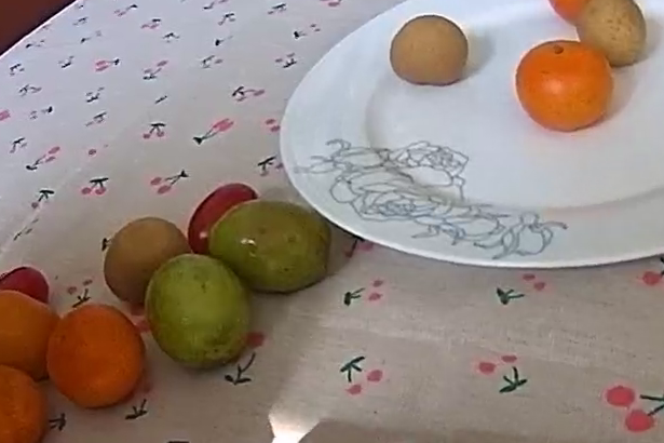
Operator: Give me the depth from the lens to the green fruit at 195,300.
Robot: Somewhere near 21.8 centimetres.
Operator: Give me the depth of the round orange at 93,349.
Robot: Somewhere near 22.2 centimetres.
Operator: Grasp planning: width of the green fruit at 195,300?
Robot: Looks like 2.9 centimetres.
